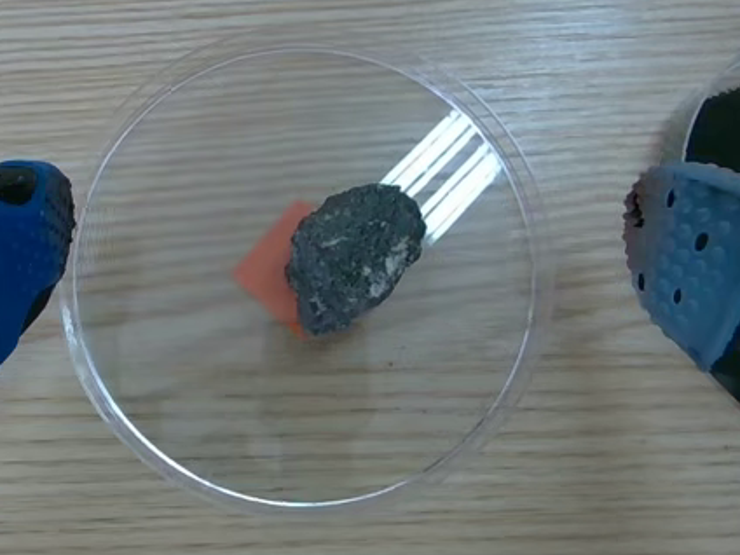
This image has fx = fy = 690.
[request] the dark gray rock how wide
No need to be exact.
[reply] Approximately 3 centimeters.
